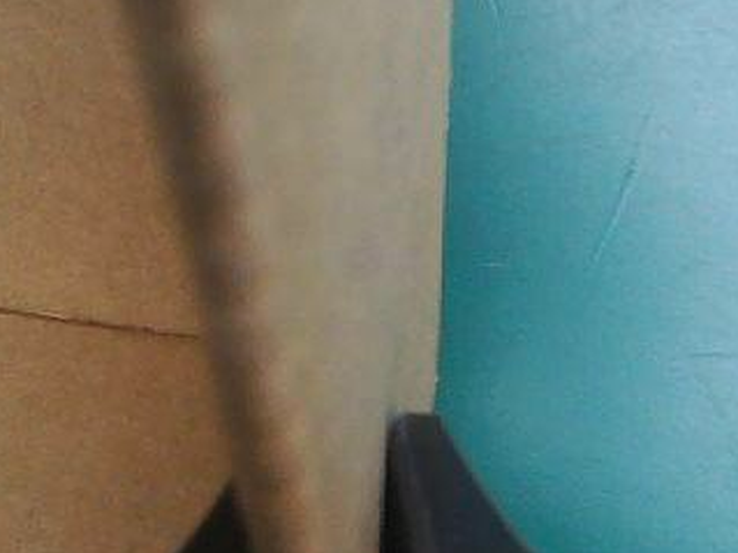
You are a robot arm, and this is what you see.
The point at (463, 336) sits 27.2 centimeters from the camera.
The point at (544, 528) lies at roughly 27.6 centimeters from the camera.
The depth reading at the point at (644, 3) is 25.4 centimeters.
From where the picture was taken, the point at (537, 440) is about 27.3 centimeters away.
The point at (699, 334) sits 26.4 centimeters from the camera.
